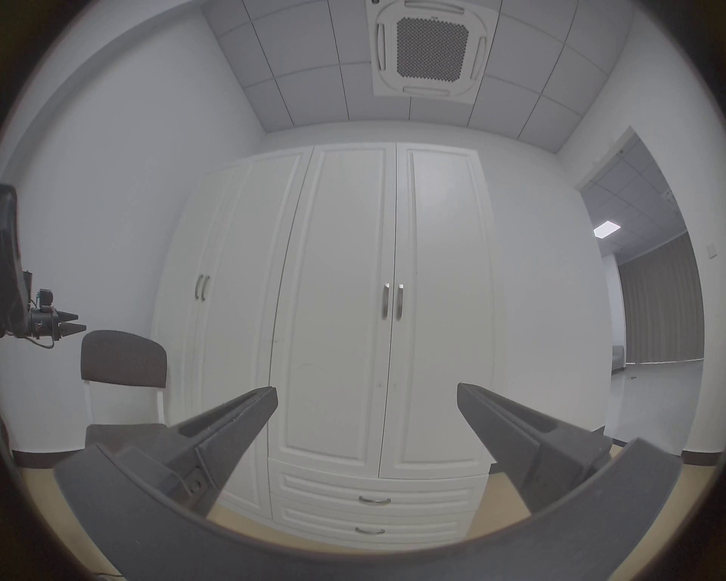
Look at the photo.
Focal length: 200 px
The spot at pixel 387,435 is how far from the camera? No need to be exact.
21 in
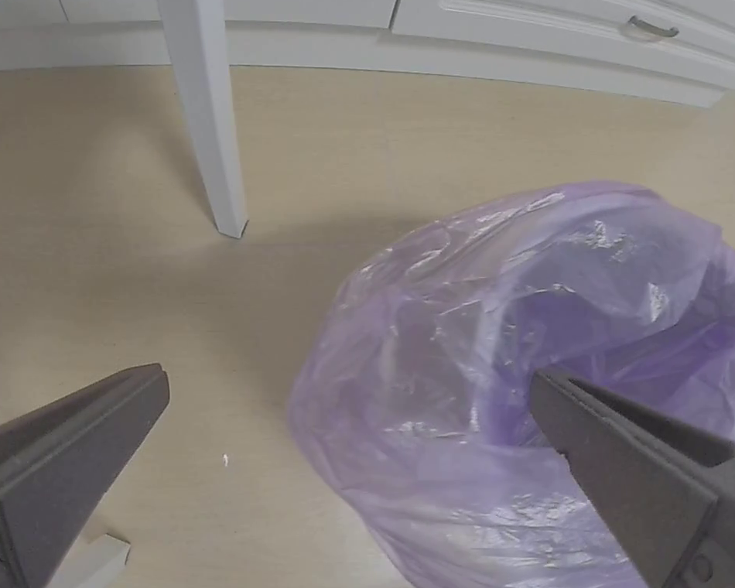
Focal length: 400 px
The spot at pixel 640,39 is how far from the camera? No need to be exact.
18 in
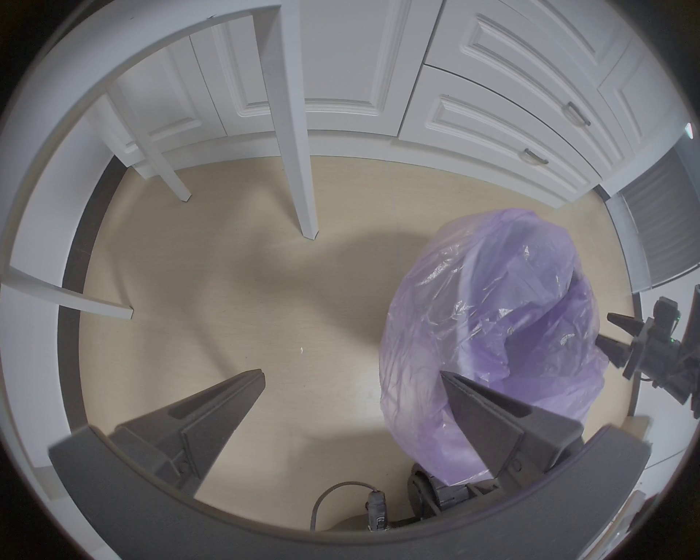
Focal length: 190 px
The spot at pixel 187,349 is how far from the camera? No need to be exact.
12 in
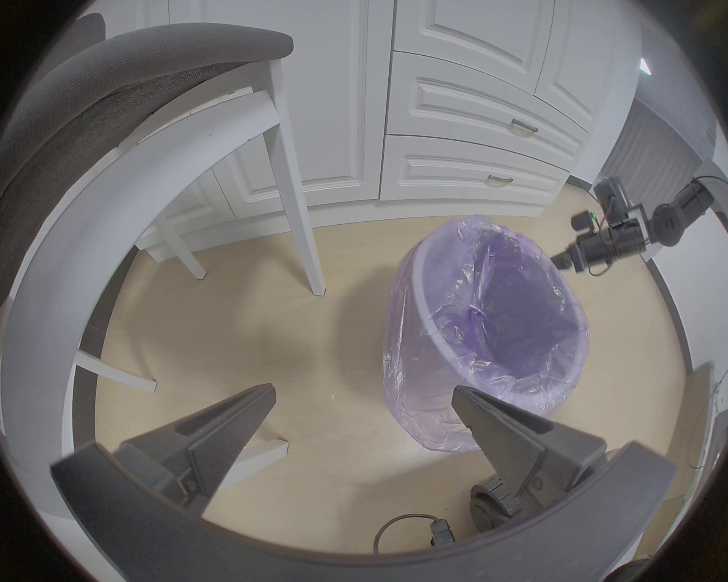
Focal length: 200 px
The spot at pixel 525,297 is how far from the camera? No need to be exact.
9 in
